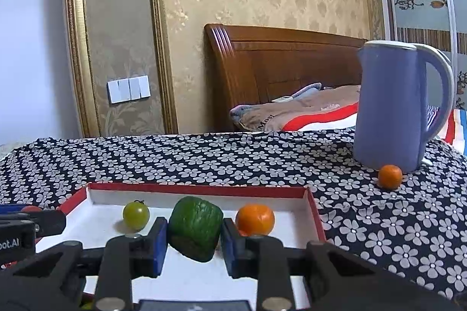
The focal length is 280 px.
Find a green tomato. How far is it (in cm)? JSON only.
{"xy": [135, 213], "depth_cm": 33.8}
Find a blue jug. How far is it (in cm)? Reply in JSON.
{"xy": [392, 132], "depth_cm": 40.8}
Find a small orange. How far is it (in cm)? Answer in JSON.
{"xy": [390, 175], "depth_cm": 36.1}
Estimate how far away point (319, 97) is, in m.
1.38
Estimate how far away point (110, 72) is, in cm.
105.9
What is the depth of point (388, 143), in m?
0.42
